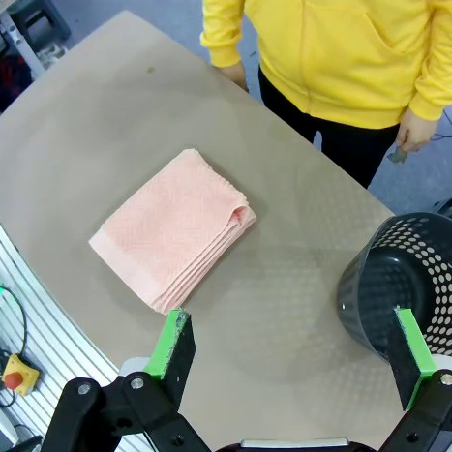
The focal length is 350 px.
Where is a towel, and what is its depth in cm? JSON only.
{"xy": [162, 242], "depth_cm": 58.9}
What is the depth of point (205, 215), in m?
0.60
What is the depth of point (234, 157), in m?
0.70
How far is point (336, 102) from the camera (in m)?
0.71
